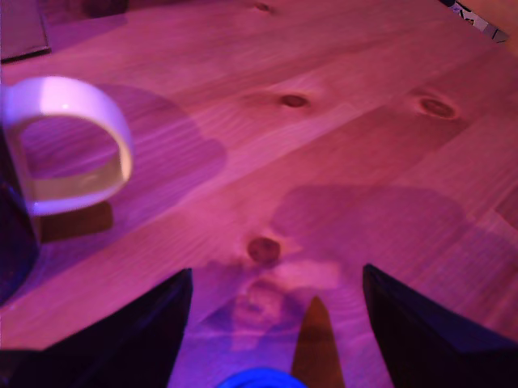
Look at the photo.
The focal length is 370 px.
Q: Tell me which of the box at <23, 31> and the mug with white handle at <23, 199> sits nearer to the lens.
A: the mug with white handle
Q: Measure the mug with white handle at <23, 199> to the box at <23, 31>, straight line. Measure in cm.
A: about 11.1 centimetres
